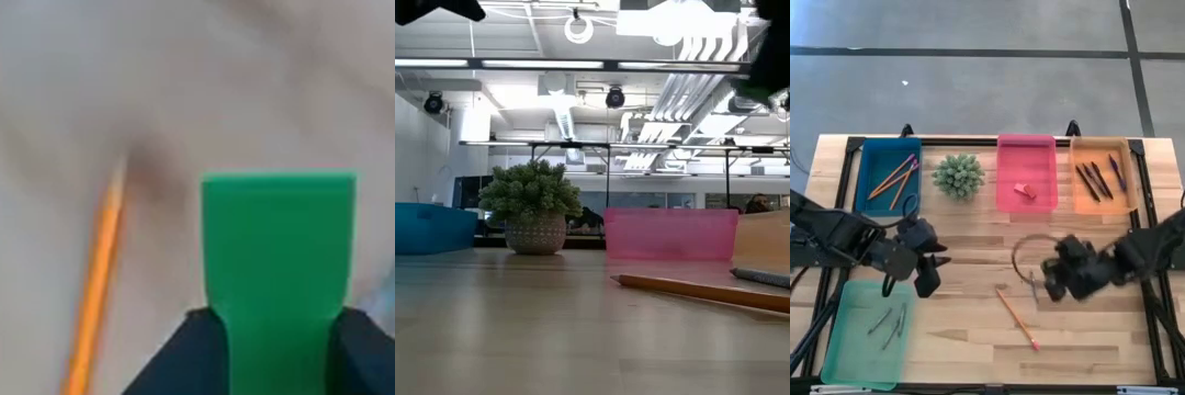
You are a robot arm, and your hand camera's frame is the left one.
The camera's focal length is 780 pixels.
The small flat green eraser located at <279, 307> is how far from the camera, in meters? About 0.099 meters from the camera.
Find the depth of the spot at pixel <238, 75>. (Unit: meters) That's 0.280 meters.
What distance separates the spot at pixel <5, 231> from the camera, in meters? 0.302 meters.
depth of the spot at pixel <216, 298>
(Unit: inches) Estimated at 3.9 inches.
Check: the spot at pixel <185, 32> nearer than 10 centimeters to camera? no
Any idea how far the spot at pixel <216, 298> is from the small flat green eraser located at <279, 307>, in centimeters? 0.8 centimeters or so.
